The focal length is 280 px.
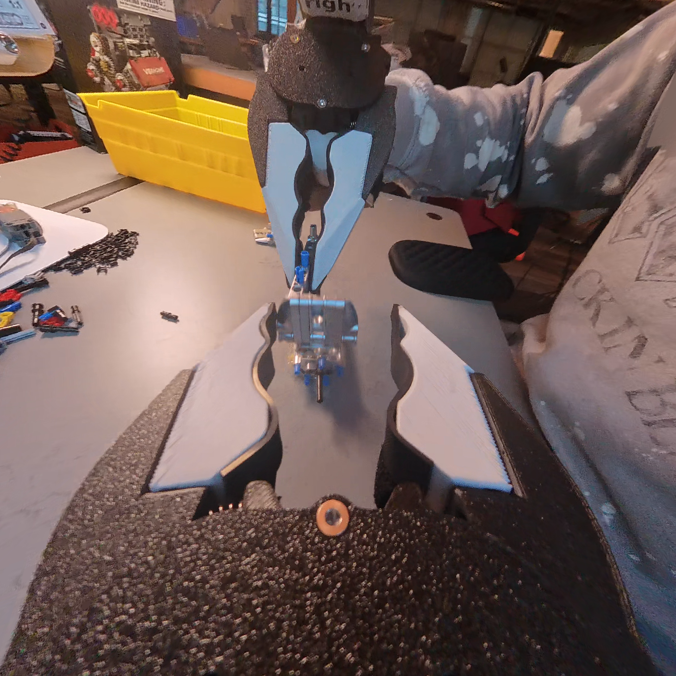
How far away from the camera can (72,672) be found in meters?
0.036

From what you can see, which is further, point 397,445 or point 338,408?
point 338,408

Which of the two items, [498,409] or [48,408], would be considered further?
[48,408]

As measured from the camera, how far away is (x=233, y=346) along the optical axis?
4.07 inches

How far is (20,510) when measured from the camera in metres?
0.154

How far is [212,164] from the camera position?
0.426 m

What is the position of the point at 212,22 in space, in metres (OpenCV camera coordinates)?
(-0.334, -0.838, 0.754)

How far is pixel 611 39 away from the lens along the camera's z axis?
412.8 centimetres

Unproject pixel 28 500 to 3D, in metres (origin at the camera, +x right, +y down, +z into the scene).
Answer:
(-0.172, 0.090, 0.157)

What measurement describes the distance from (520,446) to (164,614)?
0.077m

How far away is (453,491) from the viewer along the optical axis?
0.203 feet

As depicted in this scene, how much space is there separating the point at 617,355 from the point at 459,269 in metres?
0.238

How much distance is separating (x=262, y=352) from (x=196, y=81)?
770 millimetres

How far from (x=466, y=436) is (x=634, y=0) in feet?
23.829

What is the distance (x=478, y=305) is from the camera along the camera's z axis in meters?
0.389

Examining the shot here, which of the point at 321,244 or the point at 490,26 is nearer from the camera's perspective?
the point at 321,244

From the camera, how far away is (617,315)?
0.212 meters

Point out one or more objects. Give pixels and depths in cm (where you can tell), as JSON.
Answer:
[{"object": "grey block assembly", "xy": [314, 325]}, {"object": "table", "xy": [109, 366], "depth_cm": 22.4}]
